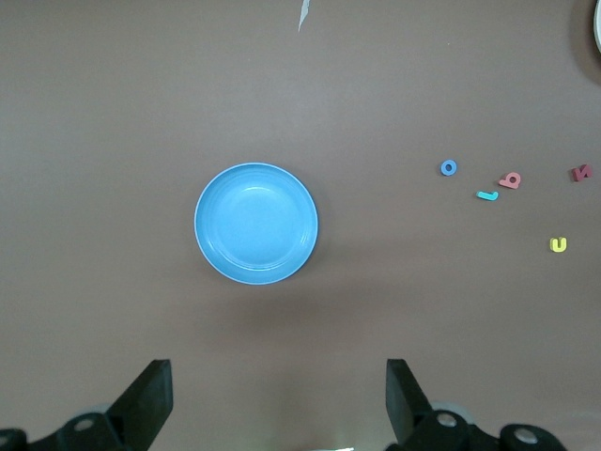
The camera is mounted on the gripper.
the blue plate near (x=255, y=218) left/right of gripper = left
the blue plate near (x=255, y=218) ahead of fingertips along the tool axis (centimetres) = 44
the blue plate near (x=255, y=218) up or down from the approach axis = up
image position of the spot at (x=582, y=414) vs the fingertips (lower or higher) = lower
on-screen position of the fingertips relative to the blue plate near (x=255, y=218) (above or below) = below
